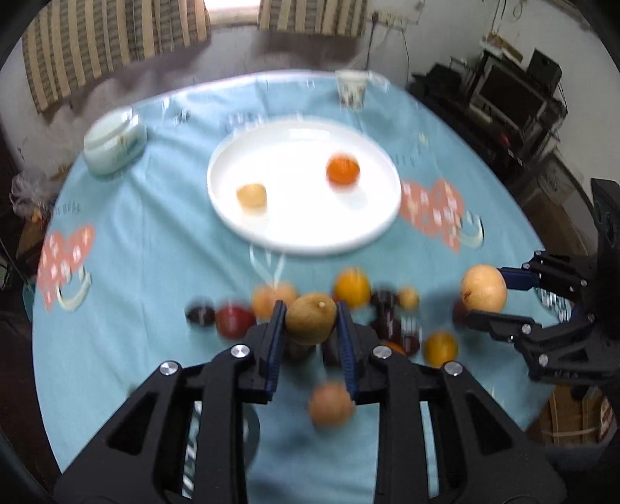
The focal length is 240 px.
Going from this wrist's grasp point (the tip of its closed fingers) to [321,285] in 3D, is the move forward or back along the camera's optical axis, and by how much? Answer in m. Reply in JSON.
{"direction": "forward", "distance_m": 0.114}

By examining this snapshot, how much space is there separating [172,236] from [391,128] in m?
0.438

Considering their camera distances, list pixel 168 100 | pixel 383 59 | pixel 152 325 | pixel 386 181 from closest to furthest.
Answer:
pixel 152 325
pixel 386 181
pixel 168 100
pixel 383 59

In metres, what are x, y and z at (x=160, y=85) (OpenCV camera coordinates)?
(-0.652, -0.701, 0.706)

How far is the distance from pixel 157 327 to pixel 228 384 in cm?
19.6

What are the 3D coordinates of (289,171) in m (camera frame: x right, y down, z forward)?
(-0.029, -0.104, 0.324)

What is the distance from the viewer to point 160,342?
191 millimetres

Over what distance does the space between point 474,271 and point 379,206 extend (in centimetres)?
15.1

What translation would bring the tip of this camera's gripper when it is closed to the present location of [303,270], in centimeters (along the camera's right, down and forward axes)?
(-0.7, -0.8, 12.0)

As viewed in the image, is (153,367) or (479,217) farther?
(479,217)

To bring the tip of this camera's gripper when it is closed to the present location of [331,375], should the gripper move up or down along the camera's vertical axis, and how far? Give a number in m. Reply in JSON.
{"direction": "down", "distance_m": 0.086}

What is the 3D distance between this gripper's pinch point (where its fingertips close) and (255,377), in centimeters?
6.3

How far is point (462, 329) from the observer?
0.232 meters

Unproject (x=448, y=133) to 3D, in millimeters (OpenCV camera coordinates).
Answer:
(321, -260, 442)

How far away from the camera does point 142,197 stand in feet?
0.909

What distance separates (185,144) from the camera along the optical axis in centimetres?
34.5

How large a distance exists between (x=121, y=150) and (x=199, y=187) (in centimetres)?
17.6

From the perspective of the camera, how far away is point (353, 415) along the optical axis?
17.8 centimetres

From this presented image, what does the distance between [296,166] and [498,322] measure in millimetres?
309

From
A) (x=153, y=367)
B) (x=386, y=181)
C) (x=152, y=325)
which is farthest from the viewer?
(x=386, y=181)

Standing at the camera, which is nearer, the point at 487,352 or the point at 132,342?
the point at 132,342

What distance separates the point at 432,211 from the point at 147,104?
0.695 meters

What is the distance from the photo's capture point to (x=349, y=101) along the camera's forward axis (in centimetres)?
43.6

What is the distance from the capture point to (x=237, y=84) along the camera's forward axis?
47.9 cm

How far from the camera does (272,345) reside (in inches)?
3.33

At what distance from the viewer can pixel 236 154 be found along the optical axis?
0.315 metres

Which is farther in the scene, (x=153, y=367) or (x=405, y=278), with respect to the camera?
(x=405, y=278)
